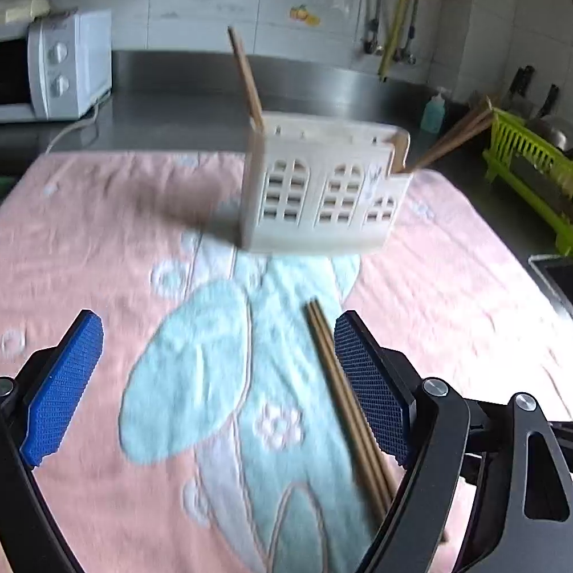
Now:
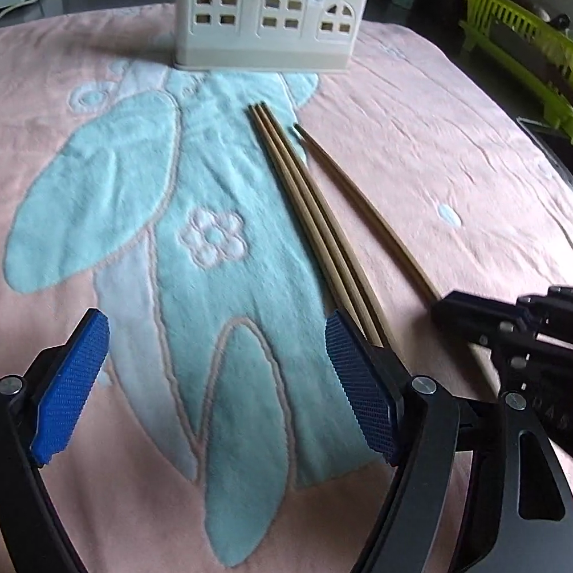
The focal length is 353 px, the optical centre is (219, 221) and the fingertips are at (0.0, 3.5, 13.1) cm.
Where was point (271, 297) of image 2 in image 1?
[318, 469]
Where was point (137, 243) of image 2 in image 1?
[225, 431]
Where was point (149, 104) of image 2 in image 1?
[222, 295]
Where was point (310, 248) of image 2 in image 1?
[347, 434]
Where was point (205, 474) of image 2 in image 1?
out of view
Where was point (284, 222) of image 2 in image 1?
[329, 412]
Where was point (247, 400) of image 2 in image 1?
[299, 533]
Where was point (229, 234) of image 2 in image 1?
[291, 424]
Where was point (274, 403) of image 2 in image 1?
[316, 534]
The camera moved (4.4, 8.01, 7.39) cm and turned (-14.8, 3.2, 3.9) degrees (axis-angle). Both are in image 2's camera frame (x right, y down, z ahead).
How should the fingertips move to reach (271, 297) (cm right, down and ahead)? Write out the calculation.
In image 1: (318, 469)
Lens distortion: too large to triangulate
Estimated depth ≈ 17.1 cm
Right of the camera = (x - centre x) * depth / focal length = (271 - 219) * 17.1 / 353 = 2.5 cm
Down from the camera = (y - centre y) * depth / focal length = (297 - 221) * 17.1 / 353 = 3.7 cm
Offset = (right, down, depth) - fingertips = (2.5, 3.7, 17.1) - (0.0, 3.5, 13.1) = (2.5, 0.2, 4.0) cm
Between the fingers? no
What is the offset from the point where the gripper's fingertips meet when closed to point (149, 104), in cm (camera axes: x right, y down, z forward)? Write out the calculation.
In image 1: (222, 295)
Lens distortion: too large to triangulate
Estimated depth ≈ 27.6 cm
Right of the camera ≈ -5.8 cm
Down from the camera ≈ -9.7 cm
Offset = (right, down, depth) - fingertips = (-5.8, -9.7, 27.6) - (0.0, 3.5, 13.1) = (-5.8, -13.2, 14.5) cm
Between the fingers? no
